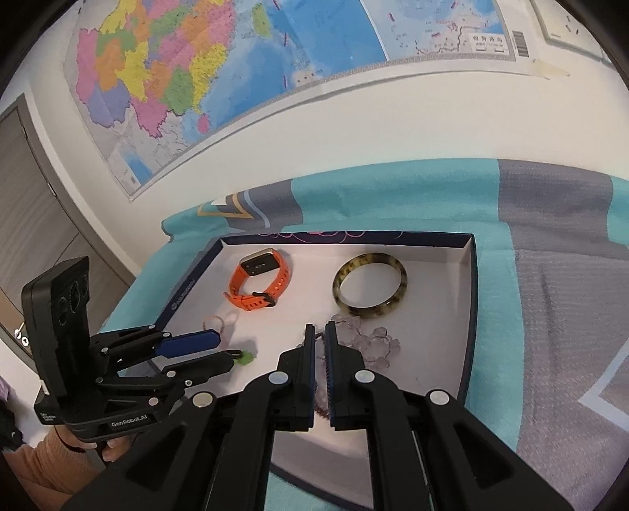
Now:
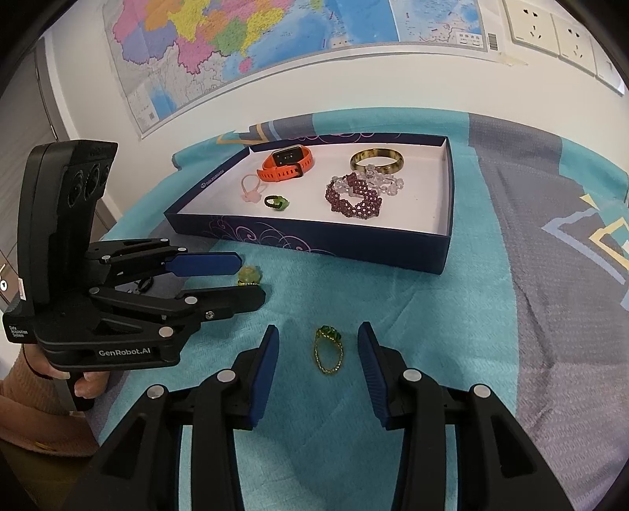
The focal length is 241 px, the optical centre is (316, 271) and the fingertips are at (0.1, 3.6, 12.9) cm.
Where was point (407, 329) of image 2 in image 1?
out of view
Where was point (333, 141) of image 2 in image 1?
[312, 240]
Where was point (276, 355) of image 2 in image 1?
out of view
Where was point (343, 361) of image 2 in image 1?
out of view
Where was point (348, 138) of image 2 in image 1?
[330, 237]
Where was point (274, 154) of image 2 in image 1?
[243, 263]
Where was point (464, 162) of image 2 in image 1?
[496, 266]
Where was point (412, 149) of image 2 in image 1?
[419, 253]
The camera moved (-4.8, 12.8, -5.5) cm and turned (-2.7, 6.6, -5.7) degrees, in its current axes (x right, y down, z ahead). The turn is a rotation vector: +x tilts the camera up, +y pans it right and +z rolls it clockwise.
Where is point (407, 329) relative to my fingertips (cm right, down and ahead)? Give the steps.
Same point in image 1: out of view, so can't triangulate
Depth ≈ 12.1 cm
Right of the camera ≈ 4.9 cm
Down from the camera ≈ 3.2 cm
Offset = (right, down, depth) − fingertips = (4.9, 3.2, 12.1) − (0.1, 3.6, 12.9) = (4.8, -0.4, -0.8) cm
If I closed now, would that point be between the fingertips? maybe
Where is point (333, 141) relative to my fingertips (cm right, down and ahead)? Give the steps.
Same point in image 1: (312, 240)
Lens distortion: too large to triangulate
Depth ≈ 28.3 cm
Right of the camera ≈ 2.2 cm
Down from the camera ≈ -17.1 cm
Offset = (right, down, depth) − fingertips = (2.2, -17.1, 28.3) − (0.1, 3.6, 12.9) = (2.1, -20.7, 15.4) cm
If I closed now, would that point be between the fingertips? no
